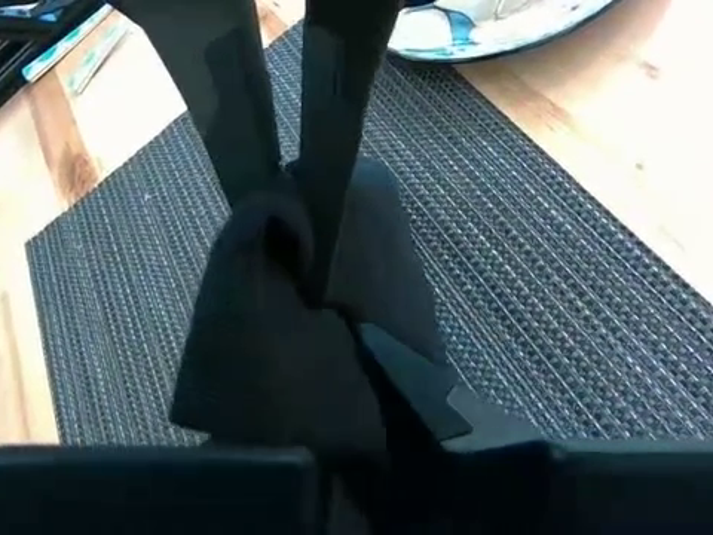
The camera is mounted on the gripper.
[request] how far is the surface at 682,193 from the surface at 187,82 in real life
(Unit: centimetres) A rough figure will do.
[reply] 25 cm.
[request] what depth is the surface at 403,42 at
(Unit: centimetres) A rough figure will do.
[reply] 32 cm.
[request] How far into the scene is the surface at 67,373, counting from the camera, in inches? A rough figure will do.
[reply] 13 in.
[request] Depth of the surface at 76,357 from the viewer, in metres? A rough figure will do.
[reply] 0.34 m.
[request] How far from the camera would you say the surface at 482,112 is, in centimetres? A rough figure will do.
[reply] 30 cm.
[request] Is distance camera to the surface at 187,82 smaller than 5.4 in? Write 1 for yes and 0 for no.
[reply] 1
